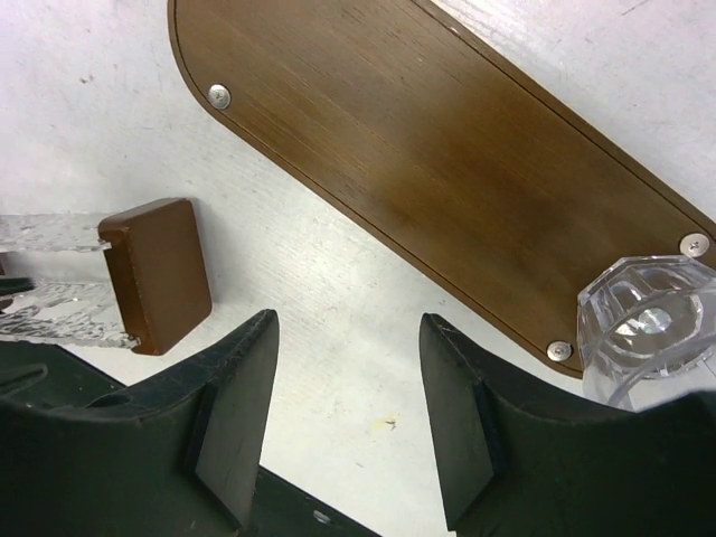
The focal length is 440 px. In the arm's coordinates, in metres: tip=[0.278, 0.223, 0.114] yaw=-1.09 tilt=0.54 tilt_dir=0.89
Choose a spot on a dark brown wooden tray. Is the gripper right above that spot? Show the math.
Dark brown wooden tray: pixel (376, 100)
Going straight down, the gripper lands at: (387, 243)
Gap right in the picture ≈ -0.007 m
Gap up in the picture ≈ 0.069 m
Picture right, in the arm's axes = (cos(yaw), sin(yaw)) = (cos(-1.09), sin(-1.09)) = (0.462, -0.887)
Picture up, in the arm's axes = (-sin(yaw), cos(yaw)) = (0.887, 0.462)
Move = gap right · picture right + gap up · picture up = -0.007 · (0.462, -0.887) + 0.069 · (0.887, 0.462) = (0.058, 0.038) m
New position = tip + move = (0.278, 0.223) + (0.058, 0.038) = (0.336, 0.261) m
Distance to move = √(0.058² + 0.038²) = 0.069 m
Lined up (within 0.02 m)? 0.069 ≥ 0.02, so no
